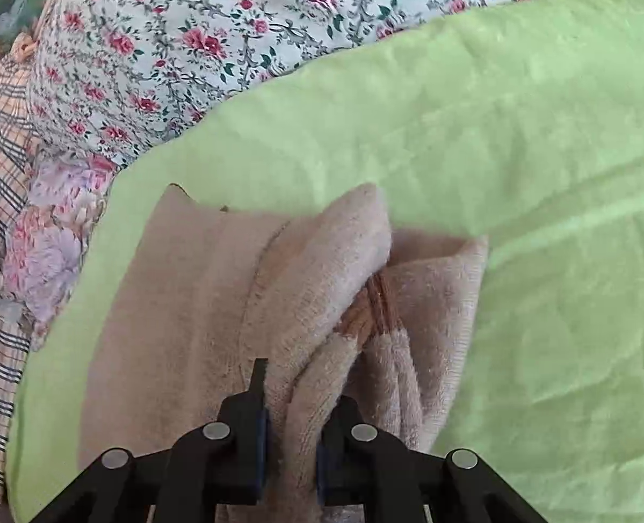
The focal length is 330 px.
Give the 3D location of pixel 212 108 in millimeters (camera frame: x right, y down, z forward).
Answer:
(-134, -199, 379)

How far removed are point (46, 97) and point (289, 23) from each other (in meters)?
0.48

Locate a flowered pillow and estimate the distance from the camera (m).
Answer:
[49,246], 0.501 m

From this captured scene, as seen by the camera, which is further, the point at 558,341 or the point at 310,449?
the point at 558,341

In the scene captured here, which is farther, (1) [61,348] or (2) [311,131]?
(1) [61,348]

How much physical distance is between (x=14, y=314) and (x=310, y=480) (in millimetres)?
792

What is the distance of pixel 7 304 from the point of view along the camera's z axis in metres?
0.49

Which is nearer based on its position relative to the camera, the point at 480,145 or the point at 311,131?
the point at 480,145

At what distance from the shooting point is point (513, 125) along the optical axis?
15.7cm

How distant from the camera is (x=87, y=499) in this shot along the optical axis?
44 mm

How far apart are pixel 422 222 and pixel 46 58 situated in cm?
60.0

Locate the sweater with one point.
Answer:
(237, 305)

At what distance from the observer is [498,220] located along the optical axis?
0.492ft

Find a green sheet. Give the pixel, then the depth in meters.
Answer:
[559, 198], 0.130 meters

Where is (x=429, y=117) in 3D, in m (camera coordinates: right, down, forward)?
(0.073, -0.097, 0.200)

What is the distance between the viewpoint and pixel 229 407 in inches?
3.31

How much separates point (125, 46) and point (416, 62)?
338mm

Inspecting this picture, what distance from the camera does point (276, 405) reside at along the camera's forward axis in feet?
0.29

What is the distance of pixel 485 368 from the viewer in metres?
0.12

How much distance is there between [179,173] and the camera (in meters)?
0.38
